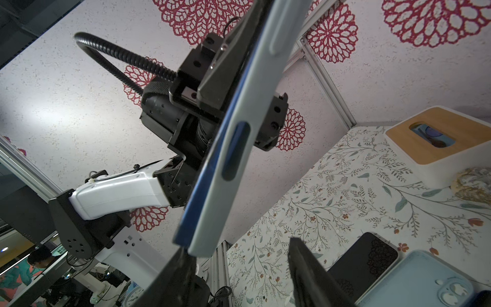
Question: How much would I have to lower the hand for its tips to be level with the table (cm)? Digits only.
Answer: 31.3

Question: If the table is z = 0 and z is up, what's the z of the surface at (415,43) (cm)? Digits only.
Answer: 20.0

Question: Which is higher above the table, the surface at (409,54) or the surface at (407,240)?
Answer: surface at (409,54)

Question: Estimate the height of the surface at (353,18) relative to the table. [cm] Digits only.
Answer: 33.3

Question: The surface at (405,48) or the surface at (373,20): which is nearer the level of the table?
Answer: surface at (405,48)

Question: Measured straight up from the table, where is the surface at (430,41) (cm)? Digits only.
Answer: 19.0

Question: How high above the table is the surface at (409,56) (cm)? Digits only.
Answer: 17.4

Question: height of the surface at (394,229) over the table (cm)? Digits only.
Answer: 0.0

